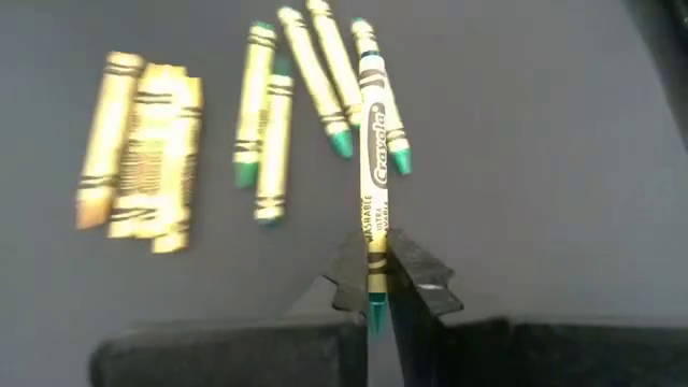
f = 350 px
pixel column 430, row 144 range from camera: 193 mm.
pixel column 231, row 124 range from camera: 189 mm.
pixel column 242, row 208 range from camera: 181 mm.
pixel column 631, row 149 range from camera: 199 mm.
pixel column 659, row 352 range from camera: 38 mm.
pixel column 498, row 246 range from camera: 184 mm.
